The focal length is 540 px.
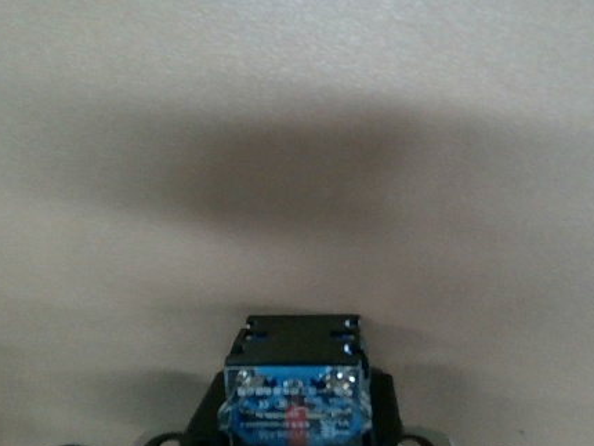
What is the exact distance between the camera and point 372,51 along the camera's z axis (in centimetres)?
13.2

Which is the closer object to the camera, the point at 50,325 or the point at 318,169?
the point at 318,169

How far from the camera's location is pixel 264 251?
0.489ft

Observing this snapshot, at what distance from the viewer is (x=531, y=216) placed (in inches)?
5.45

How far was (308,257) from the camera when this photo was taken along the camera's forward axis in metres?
0.148

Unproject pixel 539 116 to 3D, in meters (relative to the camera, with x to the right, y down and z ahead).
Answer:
(0.062, -0.027, 0.131)

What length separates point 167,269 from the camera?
0.504 feet

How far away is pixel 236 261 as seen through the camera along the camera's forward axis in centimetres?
15.1

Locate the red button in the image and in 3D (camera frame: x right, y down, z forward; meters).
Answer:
(294,414), at (0.000, 0.046, 0.129)

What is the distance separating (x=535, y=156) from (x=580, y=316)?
0.159ft

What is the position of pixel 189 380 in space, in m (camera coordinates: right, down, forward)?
(-0.031, 0.047, 0.163)

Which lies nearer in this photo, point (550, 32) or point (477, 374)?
point (550, 32)

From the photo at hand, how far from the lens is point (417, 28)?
129 millimetres

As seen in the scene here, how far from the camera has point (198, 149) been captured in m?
0.143

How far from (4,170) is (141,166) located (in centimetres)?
3.8

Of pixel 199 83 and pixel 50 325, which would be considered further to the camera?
pixel 50 325

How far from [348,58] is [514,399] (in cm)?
10.9
